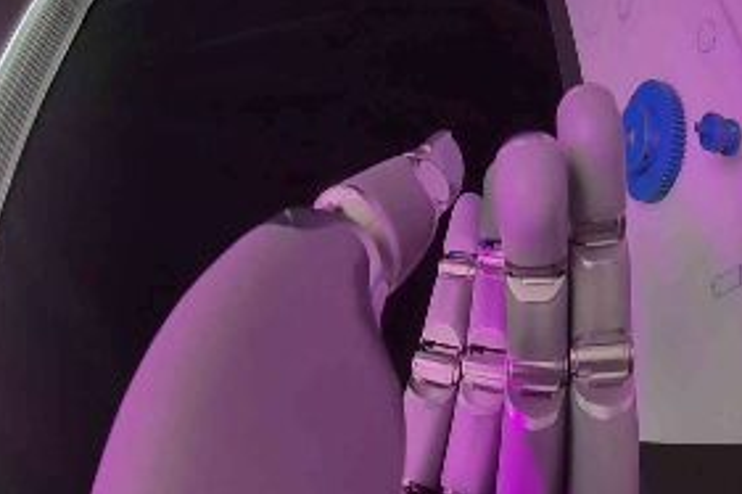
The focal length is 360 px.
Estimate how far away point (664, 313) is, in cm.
16.6
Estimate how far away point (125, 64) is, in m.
0.922
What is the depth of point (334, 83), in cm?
71.8
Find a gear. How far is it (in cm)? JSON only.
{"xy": [650, 138], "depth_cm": 15.8}
